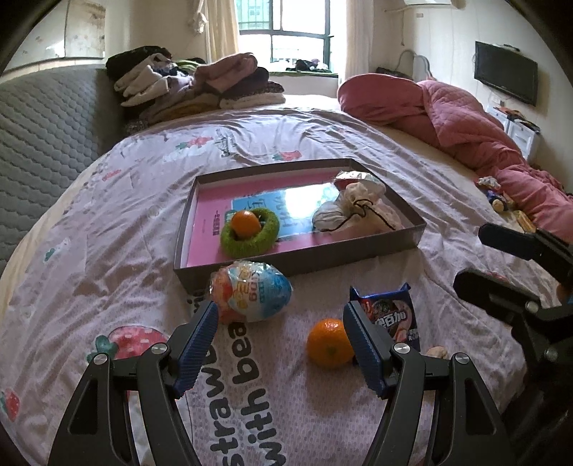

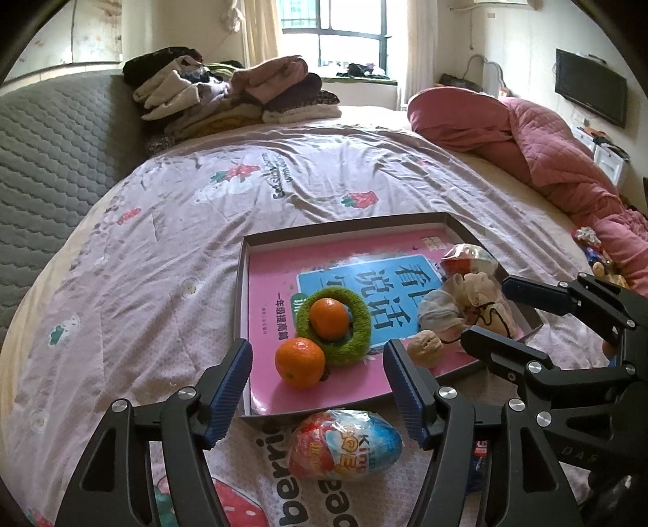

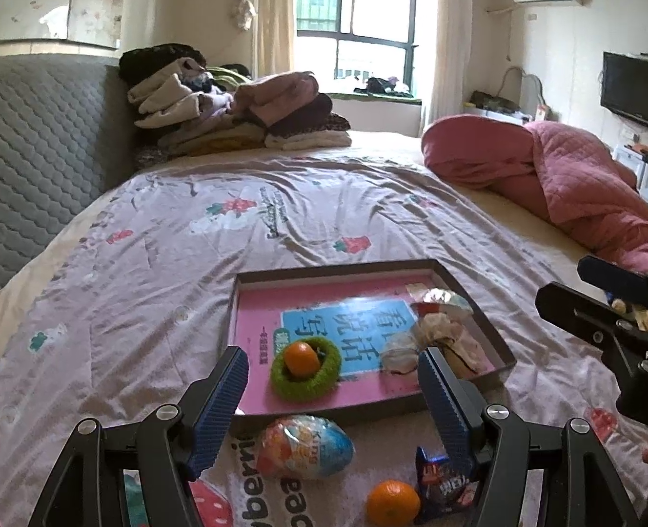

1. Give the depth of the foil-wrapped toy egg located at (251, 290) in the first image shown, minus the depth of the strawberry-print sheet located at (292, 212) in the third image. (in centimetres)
-47.4
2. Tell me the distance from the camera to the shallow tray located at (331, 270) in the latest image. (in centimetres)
43.8
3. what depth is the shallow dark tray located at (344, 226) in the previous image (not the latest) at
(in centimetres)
33.3
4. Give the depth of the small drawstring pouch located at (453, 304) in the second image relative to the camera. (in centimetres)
21.9
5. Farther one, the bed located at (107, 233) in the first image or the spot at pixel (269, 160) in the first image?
spot at pixel (269, 160) in the first image
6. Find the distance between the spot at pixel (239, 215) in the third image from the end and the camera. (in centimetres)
25.4
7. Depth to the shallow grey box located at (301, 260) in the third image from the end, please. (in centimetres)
22.4
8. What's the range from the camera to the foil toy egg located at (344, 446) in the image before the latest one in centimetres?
12.4
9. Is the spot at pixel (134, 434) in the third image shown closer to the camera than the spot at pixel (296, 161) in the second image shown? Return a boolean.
true
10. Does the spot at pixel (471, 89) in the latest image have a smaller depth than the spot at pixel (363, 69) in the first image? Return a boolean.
false
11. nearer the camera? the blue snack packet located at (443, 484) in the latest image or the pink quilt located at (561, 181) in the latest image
blue snack packet
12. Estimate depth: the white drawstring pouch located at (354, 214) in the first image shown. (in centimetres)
25.4
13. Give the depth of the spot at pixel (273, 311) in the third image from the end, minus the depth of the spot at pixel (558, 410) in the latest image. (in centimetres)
-4.9
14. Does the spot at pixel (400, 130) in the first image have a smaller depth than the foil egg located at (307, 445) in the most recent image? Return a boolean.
false
